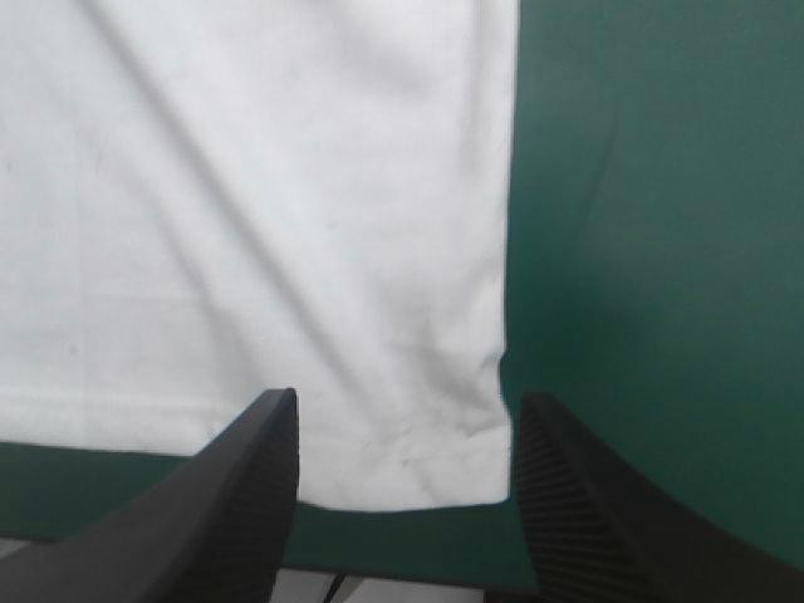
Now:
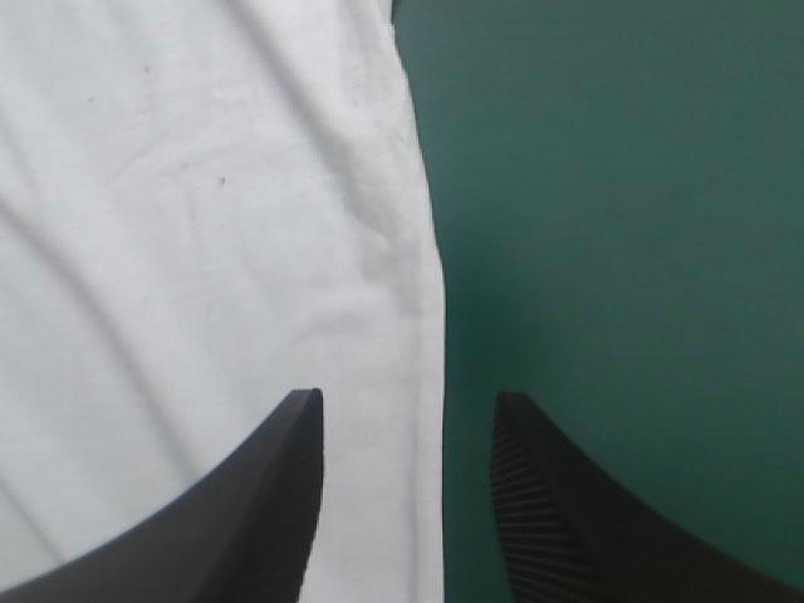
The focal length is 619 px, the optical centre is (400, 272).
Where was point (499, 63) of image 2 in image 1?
out of view
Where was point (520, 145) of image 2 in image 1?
out of view
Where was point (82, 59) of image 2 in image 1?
out of view
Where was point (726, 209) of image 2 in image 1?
out of view
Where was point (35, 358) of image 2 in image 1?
out of view
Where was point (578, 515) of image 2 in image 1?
on the gripper
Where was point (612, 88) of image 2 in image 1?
out of view
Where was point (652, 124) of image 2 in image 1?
out of view
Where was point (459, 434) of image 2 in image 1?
out of view
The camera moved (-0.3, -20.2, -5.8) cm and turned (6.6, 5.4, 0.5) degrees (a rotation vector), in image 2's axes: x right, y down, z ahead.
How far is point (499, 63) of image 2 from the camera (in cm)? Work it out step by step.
Same point in image 1: out of view, so can't triangulate
Depth by eye: about 24.3 cm
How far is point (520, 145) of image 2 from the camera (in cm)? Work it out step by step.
Same point in image 1: out of view, so can't triangulate
Depth by eye: about 24.2 cm
